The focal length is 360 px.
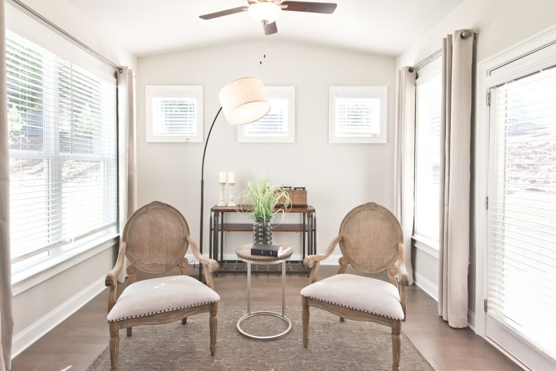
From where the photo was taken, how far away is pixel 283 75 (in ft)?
14.9

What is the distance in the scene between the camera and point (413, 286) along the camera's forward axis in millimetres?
4037

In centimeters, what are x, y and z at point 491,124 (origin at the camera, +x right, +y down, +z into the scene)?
(155, -45, 266)

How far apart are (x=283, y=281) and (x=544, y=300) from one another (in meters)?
1.65

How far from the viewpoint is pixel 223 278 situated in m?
4.11

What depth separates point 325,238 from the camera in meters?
4.67

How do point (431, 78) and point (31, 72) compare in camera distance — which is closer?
point (31, 72)

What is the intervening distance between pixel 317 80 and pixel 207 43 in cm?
145

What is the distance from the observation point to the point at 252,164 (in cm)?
460

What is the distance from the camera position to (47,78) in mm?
2734

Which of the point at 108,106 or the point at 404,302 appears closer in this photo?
the point at 404,302

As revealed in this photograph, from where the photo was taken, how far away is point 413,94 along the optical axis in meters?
4.03

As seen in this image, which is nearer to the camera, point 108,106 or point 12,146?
point 12,146

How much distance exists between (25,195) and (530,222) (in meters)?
3.39

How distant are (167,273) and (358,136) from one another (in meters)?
2.86

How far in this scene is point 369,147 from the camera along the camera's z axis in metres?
4.59

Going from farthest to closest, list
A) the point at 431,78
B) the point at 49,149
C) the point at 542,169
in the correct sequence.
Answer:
the point at 431,78, the point at 49,149, the point at 542,169

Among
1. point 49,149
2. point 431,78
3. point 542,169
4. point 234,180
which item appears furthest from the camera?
point 234,180

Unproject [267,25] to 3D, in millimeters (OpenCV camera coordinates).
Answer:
(-79, -1246, 2748)

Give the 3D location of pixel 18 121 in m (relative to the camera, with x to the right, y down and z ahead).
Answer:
(-1.81, -0.45, 2.44)

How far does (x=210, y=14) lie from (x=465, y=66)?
6.58 ft

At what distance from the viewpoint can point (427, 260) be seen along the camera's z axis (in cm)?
382

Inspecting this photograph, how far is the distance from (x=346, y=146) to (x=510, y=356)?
8.96 ft
